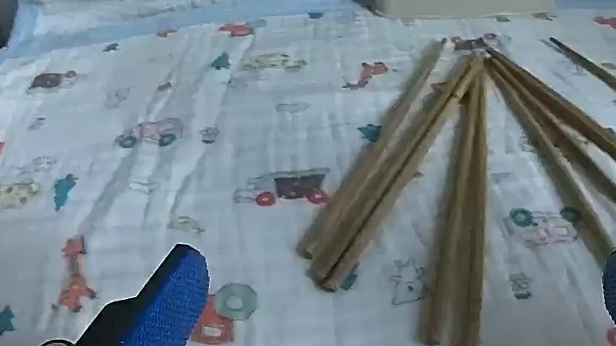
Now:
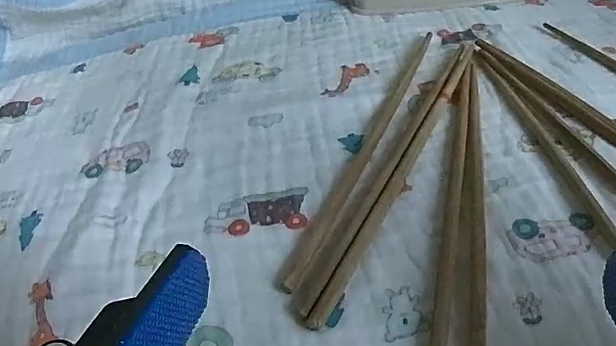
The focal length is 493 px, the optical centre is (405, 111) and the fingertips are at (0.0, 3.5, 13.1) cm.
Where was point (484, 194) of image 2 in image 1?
[487, 186]
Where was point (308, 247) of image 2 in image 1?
[328, 220]
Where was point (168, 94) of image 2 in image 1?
[200, 77]
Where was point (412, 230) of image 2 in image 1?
[420, 212]
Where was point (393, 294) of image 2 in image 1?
[401, 265]
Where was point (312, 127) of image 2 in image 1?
[334, 116]
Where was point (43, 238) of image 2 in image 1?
[78, 200]
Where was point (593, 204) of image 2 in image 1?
[582, 201]
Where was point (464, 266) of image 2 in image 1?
[465, 246]
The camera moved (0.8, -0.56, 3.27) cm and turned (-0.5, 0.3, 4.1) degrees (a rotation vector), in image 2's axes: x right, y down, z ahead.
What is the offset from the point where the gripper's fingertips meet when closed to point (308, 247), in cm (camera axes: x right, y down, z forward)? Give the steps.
In image 1: (328, 220)
Lens distortion: too large to triangulate
Depth by eye ≈ 22.4 cm
Right of the camera ≈ -4.6 cm
Down from the camera ≈ 6.4 cm
Offset = (right, down, depth) - fingertips = (-4.6, 6.4, 22.4) - (0.0, 3.5, 13.1) = (-4.6, 2.9, 9.3) cm
Is that point where the fingertips would close? no
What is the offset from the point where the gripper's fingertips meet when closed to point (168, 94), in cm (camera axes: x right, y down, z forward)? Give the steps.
In image 1: (200, 77)
Lens distortion: too large to triangulate
Depth by eye ≈ 32.6 cm
Right of the camera ≈ -17.1 cm
Down from the camera ≈ -1.2 cm
Offset = (right, down, depth) - fingertips = (-17.1, -1.2, 32.6) - (0.0, 3.5, 13.1) = (-17.1, -4.7, 19.5) cm
Is that point where the fingertips would close? no
